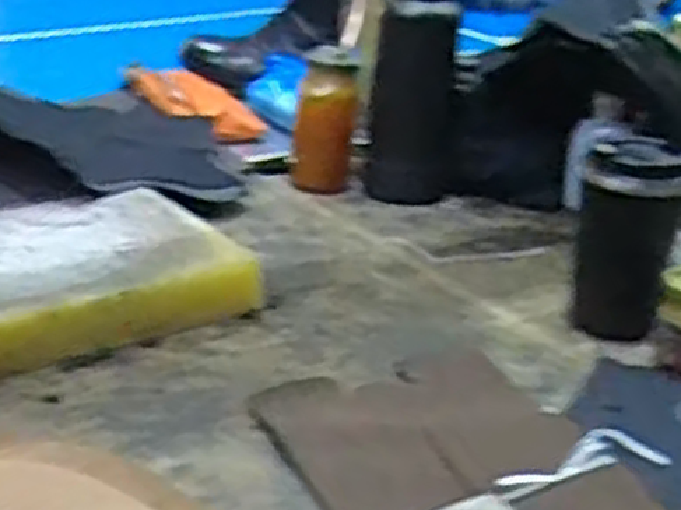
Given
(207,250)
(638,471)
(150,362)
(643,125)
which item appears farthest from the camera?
(643,125)

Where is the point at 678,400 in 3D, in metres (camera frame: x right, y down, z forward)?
(0.227, 0.098, 0.738)

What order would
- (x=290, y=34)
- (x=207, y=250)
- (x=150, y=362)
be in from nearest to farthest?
(x=150, y=362)
(x=207, y=250)
(x=290, y=34)

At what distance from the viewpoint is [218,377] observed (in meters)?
0.781

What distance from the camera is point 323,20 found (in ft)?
4.346

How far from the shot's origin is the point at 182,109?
1208mm

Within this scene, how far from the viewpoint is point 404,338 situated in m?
0.844

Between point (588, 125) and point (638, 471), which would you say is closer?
point (638, 471)

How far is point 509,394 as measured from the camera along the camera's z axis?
0.751m

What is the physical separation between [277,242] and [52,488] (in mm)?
484

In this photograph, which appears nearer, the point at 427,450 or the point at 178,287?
the point at 427,450

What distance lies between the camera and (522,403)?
29.06 inches

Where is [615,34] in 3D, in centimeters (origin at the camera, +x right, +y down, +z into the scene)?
(27.6, -22.2, 109.6)

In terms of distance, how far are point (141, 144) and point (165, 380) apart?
415mm

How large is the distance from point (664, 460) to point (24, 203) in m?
0.613

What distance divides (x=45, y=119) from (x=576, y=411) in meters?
0.692

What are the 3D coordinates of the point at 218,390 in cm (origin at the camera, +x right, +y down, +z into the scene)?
(-8.7, 9.6, 76.9)

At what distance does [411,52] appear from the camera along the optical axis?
1.113 m

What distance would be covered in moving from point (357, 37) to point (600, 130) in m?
0.286

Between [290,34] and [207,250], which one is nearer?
[207,250]

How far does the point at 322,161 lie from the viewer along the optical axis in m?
1.139

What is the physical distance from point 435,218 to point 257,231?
0.584 feet

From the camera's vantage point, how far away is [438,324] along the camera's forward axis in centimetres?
86.9
